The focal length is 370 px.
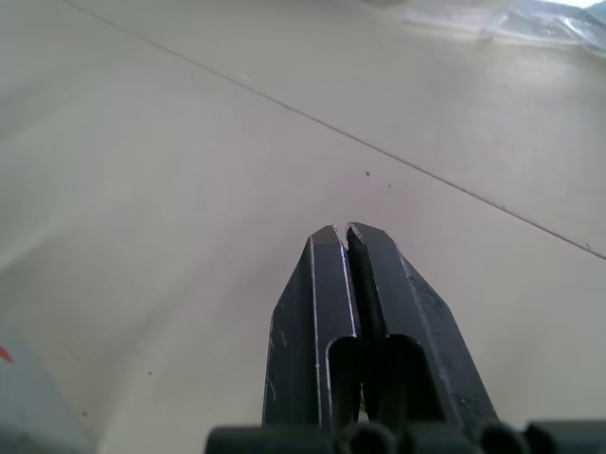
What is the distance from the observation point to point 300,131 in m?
0.223

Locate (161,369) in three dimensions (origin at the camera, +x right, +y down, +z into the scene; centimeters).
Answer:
(-5.1, 5.3, 13.5)

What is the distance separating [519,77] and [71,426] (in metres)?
0.326

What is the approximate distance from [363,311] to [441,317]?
1.4 cm

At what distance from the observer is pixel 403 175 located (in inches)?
7.83

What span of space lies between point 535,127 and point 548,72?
7.9 centimetres

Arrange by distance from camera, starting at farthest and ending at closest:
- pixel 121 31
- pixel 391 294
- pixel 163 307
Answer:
pixel 121 31 > pixel 163 307 > pixel 391 294

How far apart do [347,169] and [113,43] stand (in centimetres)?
22.7

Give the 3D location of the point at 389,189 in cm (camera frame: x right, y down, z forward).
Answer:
(4.5, -1.8, 19.2)

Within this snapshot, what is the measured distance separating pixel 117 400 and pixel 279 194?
0.112 m

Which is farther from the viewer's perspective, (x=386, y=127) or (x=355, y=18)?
(x=355, y=18)

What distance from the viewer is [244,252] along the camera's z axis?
0.168 meters

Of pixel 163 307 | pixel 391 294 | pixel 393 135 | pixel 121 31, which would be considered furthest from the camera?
pixel 121 31

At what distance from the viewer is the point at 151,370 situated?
0.443 feet

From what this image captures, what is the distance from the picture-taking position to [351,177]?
19.8 centimetres

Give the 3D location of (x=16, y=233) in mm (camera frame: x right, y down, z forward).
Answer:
(-139, 4, 178)

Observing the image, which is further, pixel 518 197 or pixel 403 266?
pixel 518 197

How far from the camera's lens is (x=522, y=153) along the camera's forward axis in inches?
8.22

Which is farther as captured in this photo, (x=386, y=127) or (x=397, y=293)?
(x=386, y=127)

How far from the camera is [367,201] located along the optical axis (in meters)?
0.187

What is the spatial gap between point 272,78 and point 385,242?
0.706ft

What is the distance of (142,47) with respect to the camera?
0.287 m

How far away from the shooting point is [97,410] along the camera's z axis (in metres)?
0.126
